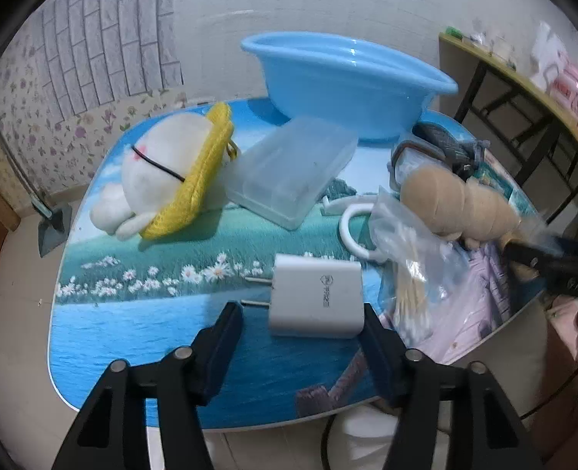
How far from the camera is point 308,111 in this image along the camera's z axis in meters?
0.210

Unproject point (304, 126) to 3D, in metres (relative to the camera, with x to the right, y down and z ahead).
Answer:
(0.013, -0.096, 0.191)

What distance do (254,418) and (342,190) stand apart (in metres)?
0.170

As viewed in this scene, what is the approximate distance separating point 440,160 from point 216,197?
19.7 cm

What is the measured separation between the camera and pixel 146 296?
0.126m

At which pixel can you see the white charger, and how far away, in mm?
[316, 298], 104 mm

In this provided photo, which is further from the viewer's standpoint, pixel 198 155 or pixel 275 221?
pixel 275 221

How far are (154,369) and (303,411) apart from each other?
75 mm

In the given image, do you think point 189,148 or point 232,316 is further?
point 189,148

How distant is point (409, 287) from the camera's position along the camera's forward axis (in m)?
0.115

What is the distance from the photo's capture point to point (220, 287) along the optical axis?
0.438 ft

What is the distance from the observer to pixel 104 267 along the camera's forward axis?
0.136m

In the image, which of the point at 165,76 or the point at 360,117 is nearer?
the point at 360,117

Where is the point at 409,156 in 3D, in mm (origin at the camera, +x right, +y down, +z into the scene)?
(102, -69, 176)

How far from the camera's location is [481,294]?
0.436ft

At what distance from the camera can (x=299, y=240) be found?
15.5cm

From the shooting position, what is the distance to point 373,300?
0.131m

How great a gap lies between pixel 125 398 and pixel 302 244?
13.1cm
